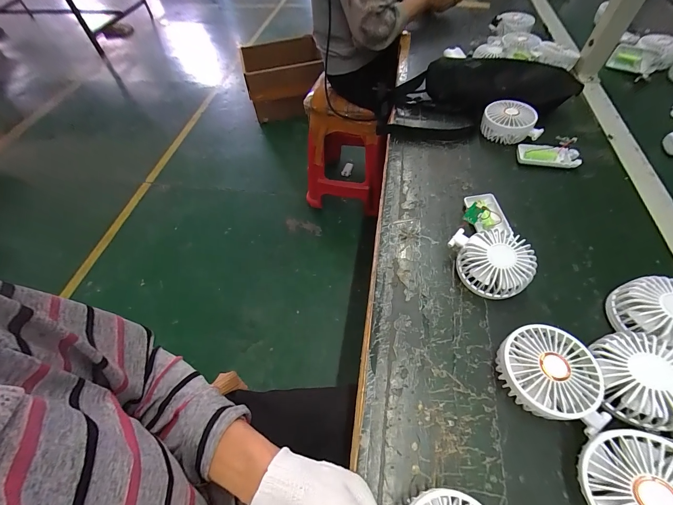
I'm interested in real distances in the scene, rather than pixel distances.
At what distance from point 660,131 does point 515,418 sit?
681 mm

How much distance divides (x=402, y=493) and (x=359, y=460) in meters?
0.047

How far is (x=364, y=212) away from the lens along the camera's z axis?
58.42 inches

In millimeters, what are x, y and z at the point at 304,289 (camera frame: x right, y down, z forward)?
(-143, 169, 1319)

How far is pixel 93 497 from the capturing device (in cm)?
17.2

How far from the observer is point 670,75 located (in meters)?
0.685

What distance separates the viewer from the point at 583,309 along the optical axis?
1.197 feet

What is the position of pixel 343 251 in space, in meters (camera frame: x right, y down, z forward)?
(0.033, -0.005, 1.348)

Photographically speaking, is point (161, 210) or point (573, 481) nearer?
point (573, 481)

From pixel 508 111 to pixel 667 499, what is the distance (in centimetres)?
56.7

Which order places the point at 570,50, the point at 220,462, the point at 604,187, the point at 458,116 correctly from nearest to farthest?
the point at 220,462 < the point at 604,187 < the point at 458,116 < the point at 570,50

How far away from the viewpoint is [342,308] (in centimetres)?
119.8

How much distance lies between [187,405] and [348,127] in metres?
1.107

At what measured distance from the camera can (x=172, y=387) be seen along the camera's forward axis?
0.996ft

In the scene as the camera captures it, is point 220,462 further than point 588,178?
No

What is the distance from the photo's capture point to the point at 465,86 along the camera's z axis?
621mm

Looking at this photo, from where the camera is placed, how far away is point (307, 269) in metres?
1.352

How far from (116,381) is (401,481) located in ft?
0.913

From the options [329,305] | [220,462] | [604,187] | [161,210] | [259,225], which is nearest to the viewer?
[220,462]

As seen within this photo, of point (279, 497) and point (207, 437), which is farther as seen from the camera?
point (207, 437)

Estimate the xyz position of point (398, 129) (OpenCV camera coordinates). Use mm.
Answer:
(125, -251, 595)

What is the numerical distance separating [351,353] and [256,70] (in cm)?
192.5

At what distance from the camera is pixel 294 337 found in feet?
3.754
